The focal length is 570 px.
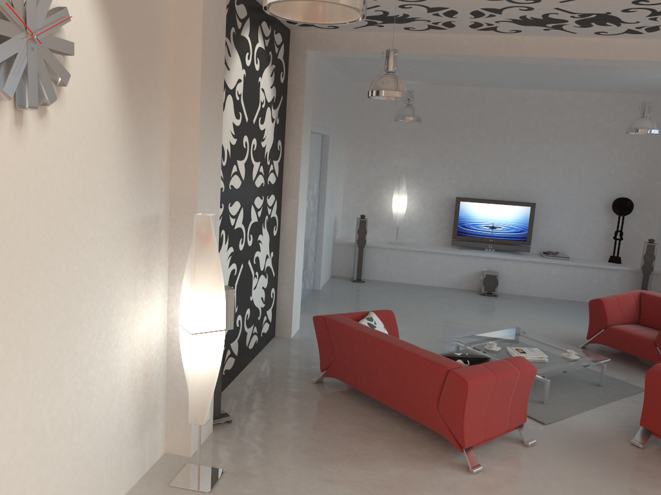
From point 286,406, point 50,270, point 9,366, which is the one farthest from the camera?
point 286,406

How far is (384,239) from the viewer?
35.3 ft

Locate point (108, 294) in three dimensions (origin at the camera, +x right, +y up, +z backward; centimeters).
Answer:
(-124, -26, -320)

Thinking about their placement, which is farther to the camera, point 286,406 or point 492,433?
point 286,406

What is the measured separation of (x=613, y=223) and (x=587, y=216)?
444 millimetres

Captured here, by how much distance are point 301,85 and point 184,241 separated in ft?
10.2

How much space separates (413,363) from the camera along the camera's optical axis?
4371 mm

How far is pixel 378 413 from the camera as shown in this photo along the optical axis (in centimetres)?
497

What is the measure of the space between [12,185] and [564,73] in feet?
24.8

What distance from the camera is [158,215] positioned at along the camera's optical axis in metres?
3.69

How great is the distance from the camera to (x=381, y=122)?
10.4 m

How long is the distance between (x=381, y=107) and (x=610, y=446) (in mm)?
7231

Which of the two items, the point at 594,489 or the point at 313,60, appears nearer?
the point at 594,489

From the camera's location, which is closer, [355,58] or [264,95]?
[264,95]

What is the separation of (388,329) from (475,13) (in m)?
3.02

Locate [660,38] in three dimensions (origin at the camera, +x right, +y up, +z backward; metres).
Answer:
(3.19, 2.03, -5.54)

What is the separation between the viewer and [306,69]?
6337mm

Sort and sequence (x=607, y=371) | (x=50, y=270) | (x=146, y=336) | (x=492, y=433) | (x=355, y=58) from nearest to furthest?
(x=50, y=270), (x=146, y=336), (x=492, y=433), (x=607, y=371), (x=355, y=58)

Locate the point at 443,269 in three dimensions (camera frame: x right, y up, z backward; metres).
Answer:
(1.98, -0.38, -10.03)

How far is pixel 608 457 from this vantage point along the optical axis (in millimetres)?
4465

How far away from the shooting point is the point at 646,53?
5.64 metres

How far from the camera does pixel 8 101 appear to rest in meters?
2.34

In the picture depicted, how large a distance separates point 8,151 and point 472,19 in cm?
429
